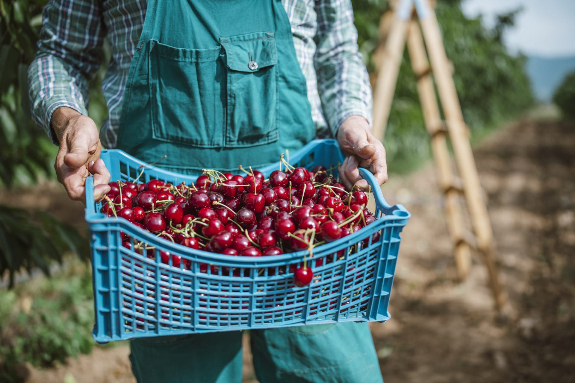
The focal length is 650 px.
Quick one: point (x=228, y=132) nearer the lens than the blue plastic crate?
No
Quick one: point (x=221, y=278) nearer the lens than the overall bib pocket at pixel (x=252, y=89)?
Yes
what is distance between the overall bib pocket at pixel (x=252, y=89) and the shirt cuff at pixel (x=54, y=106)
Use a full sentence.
Going straight from the overall bib pocket at pixel (x=252, y=89) to the shirt cuff at pixel (x=54, y=106) covers 38 centimeters.
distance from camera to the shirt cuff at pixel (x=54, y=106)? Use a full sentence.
Looking through the camera, the shirt cuff at pixel (x=54, y=106) is about 123 centimeters away.
